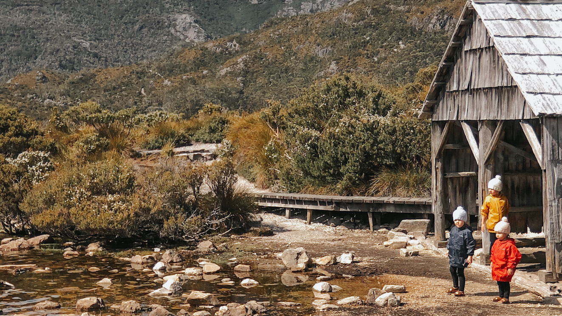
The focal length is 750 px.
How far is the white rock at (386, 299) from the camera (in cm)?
1109.4
